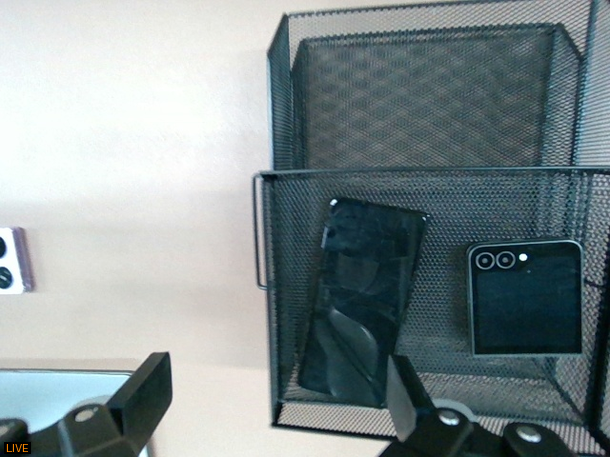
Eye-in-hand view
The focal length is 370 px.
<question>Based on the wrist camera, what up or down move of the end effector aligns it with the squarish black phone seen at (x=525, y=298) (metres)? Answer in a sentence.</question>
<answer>Shift 0.002 m up to line up.</answer>
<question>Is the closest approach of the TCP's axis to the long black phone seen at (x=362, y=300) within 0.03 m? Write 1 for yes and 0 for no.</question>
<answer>0</answer>
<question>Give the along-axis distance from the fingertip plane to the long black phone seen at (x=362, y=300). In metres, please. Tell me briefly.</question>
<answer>Close to 0.115 m.</answer>
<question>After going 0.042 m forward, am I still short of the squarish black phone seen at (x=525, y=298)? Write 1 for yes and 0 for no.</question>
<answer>1</answer>
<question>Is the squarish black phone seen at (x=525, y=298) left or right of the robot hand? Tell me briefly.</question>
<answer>Right, as far as I can tell.</answer>
